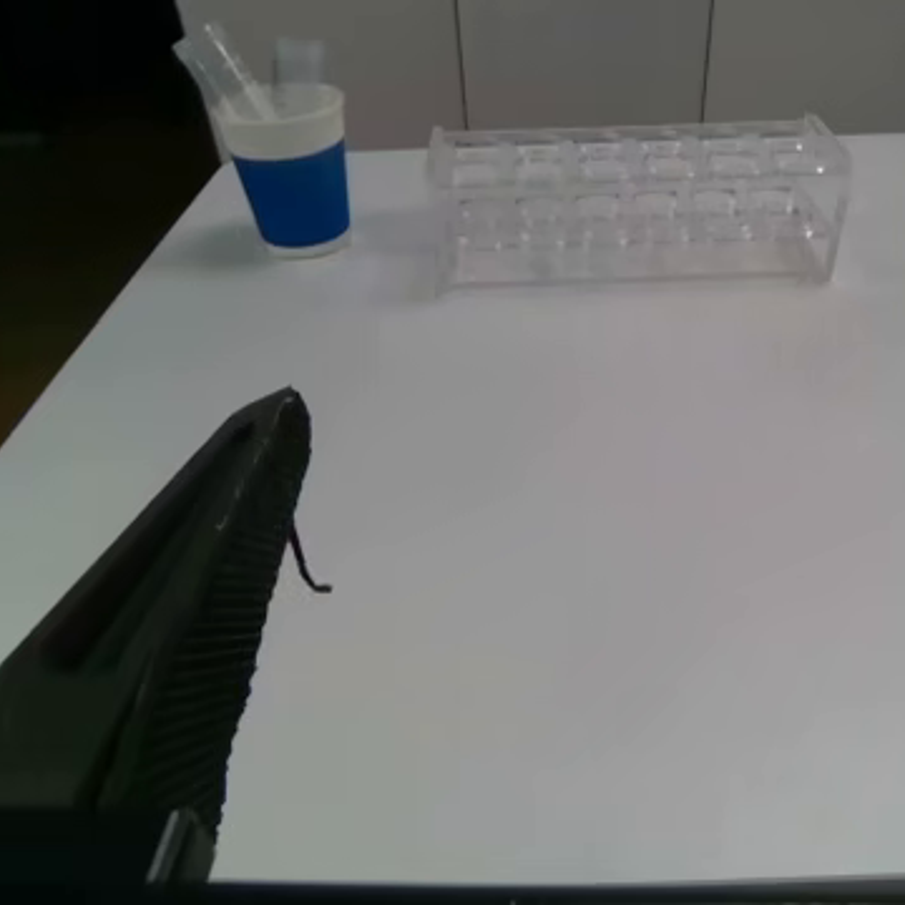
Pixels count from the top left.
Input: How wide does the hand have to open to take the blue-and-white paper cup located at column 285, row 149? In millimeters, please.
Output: About 63 mm
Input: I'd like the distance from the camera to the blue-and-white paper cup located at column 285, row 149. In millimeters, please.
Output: About 480 mm
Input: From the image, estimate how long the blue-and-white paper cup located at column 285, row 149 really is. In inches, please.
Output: About 4 in
